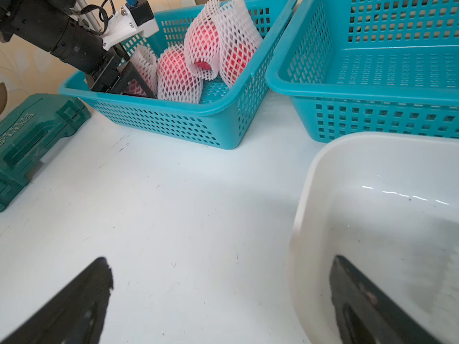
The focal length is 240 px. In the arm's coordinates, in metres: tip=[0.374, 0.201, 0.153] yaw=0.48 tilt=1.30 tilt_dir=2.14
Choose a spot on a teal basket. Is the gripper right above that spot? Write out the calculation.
Teal basket: at (400, 38)
Going straight down, the gripper lands at: (270, 338)
Offset right in the picture: about 0.248 m
Offset up in the picture: about 0.315 m
Picture right, in the arm's axes = (cos(yaw), sin(yaw)) = (cos(0.48), sin(0.48)) = (0.887, 0.462)
Picture up, in the arm's axes = (-sin(yaw), cos(yaw)) = (-0.462, 0.887)
Move = offset right * picture right + offset up * picture up = 0.248 * (0.887, 0.462) + 0.315 * (-0.462, 0.887) = (0.074, 0.394) m
Target = tip + move = (0.374, 0.201) + (0.074, 0.394) = (0.448, 0.595) m
Distance to move = sqrt(0.074^2 + 0.394^2) = 0.401 m
Lined up (within 0.02 m)? 0.401 >= 0.02, so no
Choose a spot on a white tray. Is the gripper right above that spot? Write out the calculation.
White tray: at (430, 209)
Going straight down, the gripper lands at: (270, 338)
Offset right in the picture: about 0.154 m
Offset up in the picture: about 0.078 m
Picture right, in the arm's axes = (cos(yaw), sin(yaw)) = (cos(0.48), sin(0.48)) = (0.887, 0.462)
Picture up, in the arm's axes = (-sin(yaw), cos(yaw)) = (-0.462, 0.887)
Move = offset right * picture right + offset up * picture up = 0.154 * (0.887, 0.462) + 0.078 * (-0.462, 0.887) = (0.101, 0.140) m
Target = tip + move = (0.374, 0.201) + (0.101, 0.140) = (0.475, 0.341) m
Distance to move = sqrt(0.101^2 + 0.140^2) = 0.173 m
Lined up (within 0.02 m)? 0.173 >= 0.02, so no
